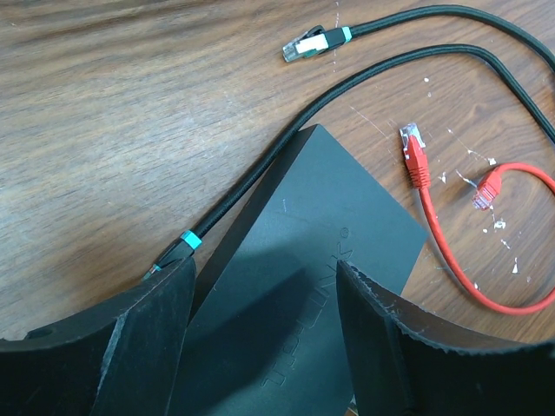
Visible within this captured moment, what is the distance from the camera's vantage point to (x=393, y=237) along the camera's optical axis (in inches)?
7.41

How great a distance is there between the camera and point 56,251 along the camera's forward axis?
137 mm

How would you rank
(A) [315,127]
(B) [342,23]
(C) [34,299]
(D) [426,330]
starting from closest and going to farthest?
(D) [426,330], (C) [34,299], (A) [315,127], (B) [342,23]

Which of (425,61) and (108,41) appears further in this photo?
(425,61)

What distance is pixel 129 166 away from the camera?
0.494 ft

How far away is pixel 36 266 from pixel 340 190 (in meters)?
0.137

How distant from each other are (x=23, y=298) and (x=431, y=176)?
0.800 ft

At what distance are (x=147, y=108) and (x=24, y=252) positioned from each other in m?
0.077

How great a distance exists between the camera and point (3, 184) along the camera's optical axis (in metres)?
0.130

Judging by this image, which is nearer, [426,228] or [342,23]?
[342,23]

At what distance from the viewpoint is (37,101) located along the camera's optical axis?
0.445 ft

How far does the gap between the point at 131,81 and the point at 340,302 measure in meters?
0.132

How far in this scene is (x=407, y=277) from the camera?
0.631ft

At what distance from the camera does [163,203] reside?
157 mm

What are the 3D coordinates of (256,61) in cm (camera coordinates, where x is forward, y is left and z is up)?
(18.0, 1.1, 7.8)

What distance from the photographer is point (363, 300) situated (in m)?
0.099

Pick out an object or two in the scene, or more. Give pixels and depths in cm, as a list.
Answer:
- switch [304, 260]: 16.1 cm
- loose black plug [306, 43]: 18.6 cm

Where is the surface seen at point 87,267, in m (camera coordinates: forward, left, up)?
(0.142, 0.080, -0.025)
